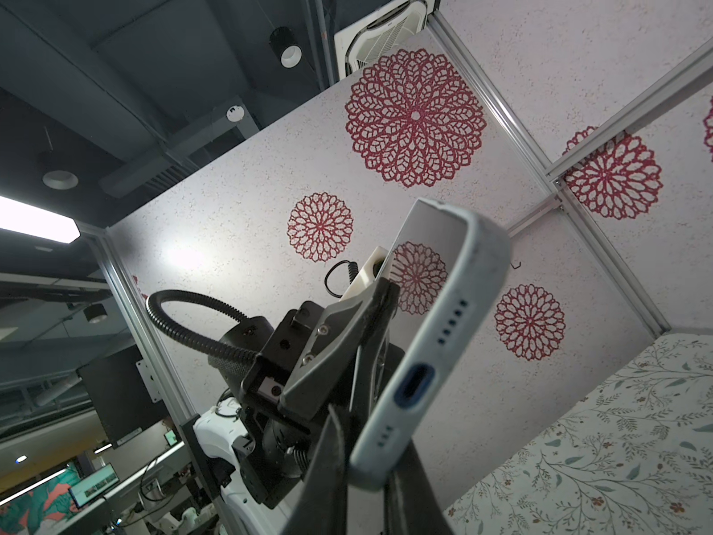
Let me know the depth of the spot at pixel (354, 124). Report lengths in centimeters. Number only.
79.8
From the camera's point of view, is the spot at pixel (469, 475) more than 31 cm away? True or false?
true
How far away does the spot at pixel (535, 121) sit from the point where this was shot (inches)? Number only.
27.9
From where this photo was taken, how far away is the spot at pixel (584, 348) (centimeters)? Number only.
69.8
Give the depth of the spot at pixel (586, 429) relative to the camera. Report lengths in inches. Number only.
21.4
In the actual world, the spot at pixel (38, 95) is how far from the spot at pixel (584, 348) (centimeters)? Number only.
304.9
